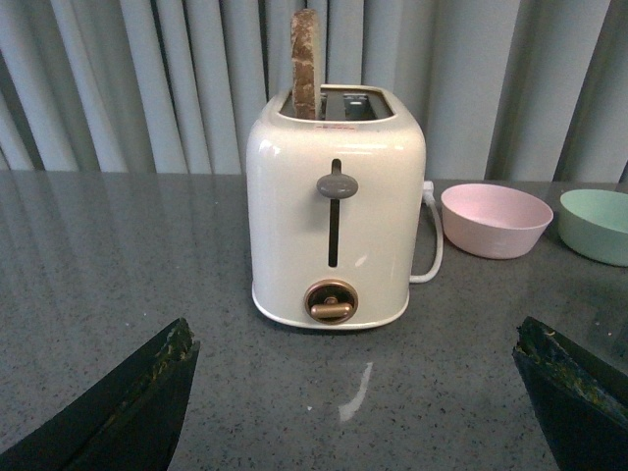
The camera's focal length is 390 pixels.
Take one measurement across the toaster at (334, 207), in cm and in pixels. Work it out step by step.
True size ≈ 11.7 cm
Endpoints: (248, 207), (419, 207)
Apparent size = 419 - 248 = 171 px
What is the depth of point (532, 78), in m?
0.56
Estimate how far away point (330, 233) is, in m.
0.26
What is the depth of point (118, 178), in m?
0.62
